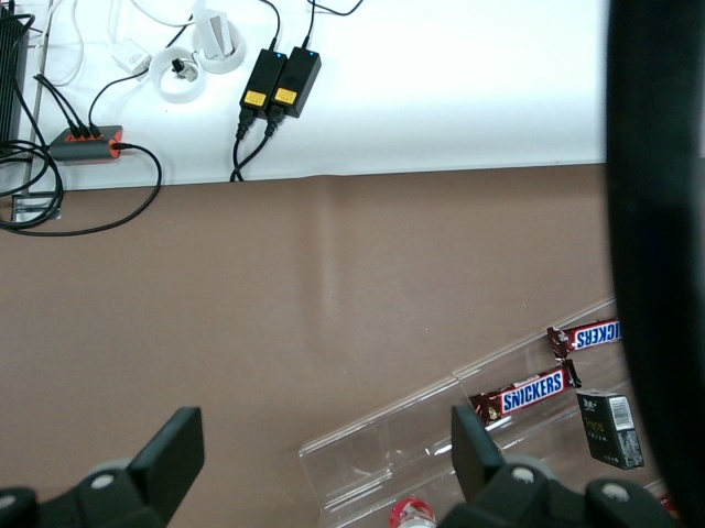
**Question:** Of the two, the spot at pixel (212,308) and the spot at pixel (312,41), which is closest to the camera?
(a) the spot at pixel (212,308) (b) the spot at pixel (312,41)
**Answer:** (a) the spot at pixel (212,308)

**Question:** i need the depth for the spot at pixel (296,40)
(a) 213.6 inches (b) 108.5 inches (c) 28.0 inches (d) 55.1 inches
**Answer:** (c) 28.0 inches

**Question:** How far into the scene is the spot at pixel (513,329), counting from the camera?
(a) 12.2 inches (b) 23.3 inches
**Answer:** (b) 23.3 inches

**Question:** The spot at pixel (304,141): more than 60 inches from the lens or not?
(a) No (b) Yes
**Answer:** (a) No

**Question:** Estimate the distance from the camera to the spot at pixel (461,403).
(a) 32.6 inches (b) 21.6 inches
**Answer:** (b) 21.6 inches

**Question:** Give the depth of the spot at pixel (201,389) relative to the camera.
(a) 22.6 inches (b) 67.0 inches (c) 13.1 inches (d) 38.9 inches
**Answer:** (a) 22.6 inches

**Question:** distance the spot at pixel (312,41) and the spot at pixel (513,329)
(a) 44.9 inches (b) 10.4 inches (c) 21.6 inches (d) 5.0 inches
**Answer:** (c) 21.6 inches

